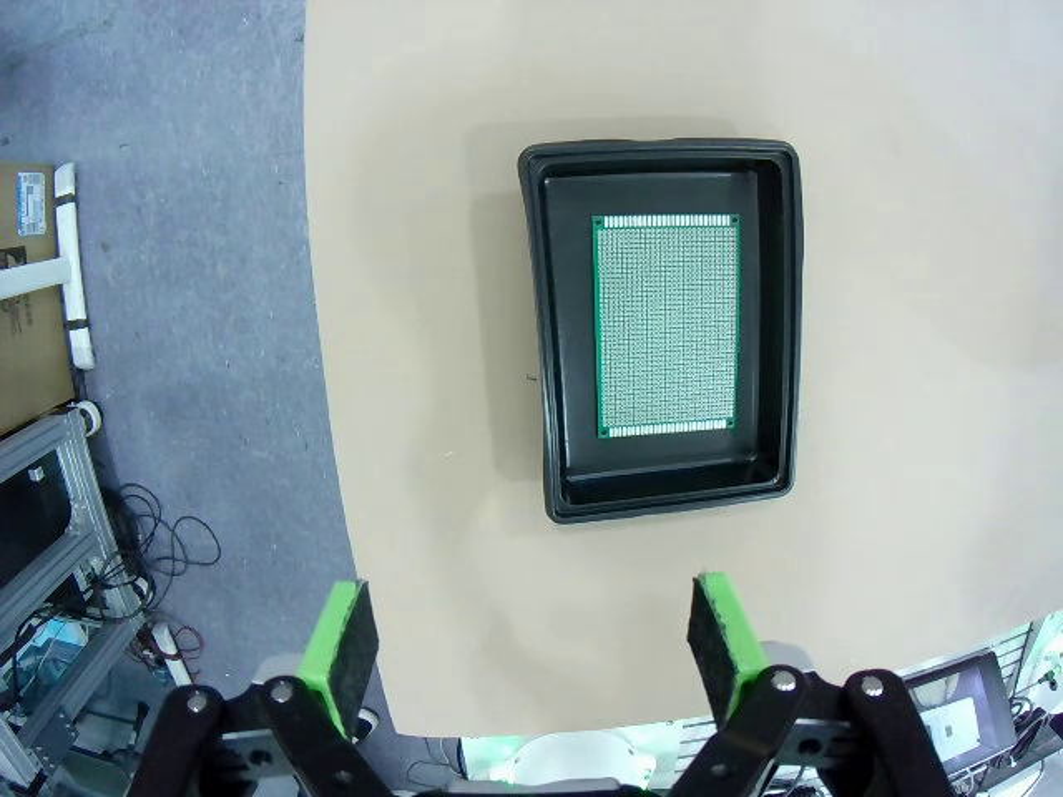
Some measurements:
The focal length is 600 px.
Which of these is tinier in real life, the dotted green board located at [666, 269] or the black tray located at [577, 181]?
dotted green board
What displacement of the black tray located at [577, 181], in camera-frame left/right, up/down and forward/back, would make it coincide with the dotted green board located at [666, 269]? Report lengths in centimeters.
right: 4.8 / down: 4.2 / forward: 1.6
